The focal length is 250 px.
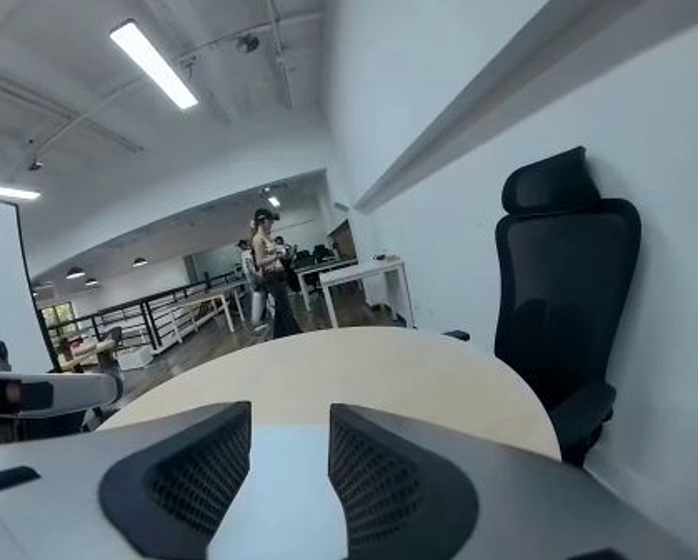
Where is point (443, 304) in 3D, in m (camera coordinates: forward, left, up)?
(1.818, -0.681, -0.169)

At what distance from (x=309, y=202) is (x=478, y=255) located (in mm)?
4183

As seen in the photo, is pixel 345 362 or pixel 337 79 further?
pixel 337 79

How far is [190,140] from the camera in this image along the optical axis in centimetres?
304.9

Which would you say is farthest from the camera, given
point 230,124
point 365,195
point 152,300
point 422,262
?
point 152,300

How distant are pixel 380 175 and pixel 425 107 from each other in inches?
35.24

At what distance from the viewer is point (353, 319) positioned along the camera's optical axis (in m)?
3.402

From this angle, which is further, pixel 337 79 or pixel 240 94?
pixel 240 94

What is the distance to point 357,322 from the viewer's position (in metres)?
3.264

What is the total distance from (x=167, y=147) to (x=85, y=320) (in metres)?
3.789

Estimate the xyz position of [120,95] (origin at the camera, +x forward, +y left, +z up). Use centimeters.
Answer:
(176.1, 247.6, 220.9)

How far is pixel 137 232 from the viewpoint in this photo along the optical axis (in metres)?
3.210

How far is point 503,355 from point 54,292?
7.420 meters

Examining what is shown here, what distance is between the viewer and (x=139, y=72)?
1.632m

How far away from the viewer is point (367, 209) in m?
3.192

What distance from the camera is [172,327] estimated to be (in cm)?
409.2

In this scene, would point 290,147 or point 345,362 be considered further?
point 290,147

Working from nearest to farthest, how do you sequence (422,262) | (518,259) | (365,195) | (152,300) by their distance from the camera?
(518,259), (422,262), (365,195), (152,300)

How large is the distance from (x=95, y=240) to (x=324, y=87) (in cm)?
438.4

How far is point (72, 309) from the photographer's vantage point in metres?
3.514

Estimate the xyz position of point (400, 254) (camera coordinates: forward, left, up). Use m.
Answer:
(2.479, -0.501, 0.248)

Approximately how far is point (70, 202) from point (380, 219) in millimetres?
5356

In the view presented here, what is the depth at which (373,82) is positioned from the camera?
1.424 m
